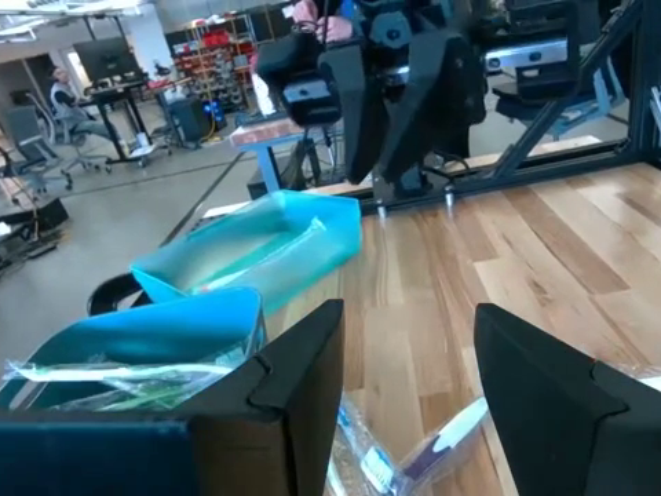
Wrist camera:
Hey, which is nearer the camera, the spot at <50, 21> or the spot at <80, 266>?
The spot at <80, 266>.
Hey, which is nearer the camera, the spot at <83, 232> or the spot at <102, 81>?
The spot at <83, 232>.
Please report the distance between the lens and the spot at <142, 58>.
5.24 m.
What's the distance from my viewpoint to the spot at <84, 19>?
5.09 m.
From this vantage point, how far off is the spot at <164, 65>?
5.27 m.
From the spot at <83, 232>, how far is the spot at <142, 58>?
2.28 m.
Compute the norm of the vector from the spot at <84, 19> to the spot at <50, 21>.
0.35 m.
